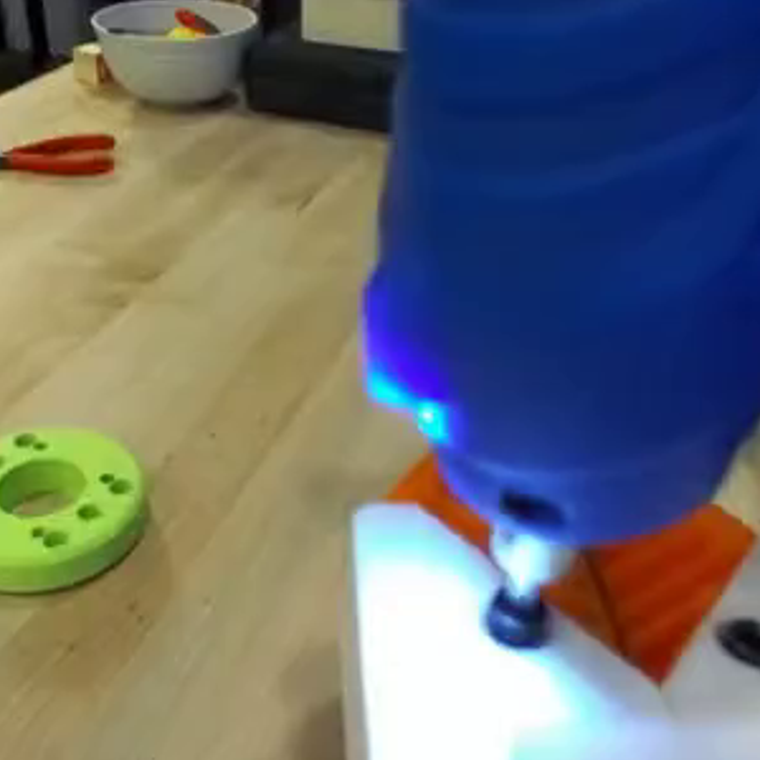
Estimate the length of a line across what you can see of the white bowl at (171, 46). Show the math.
Physical size ≈ 12.7 cm
Edges: (102, 51), (244, 51)
Size in the image = 244 - 102 = 142 px
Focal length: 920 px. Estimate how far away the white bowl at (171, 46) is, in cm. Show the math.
Depth = focal length * physical size / size in the image = 920 * 12.7 / 142 = 82.3 cm
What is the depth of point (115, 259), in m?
0.612
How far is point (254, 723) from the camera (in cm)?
32.6
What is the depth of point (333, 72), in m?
0.800
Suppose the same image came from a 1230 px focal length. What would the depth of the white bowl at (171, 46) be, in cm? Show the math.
Depth = focal length * physical size / size in the image = 1230 * 12.7 / 142 = 110.0 cm
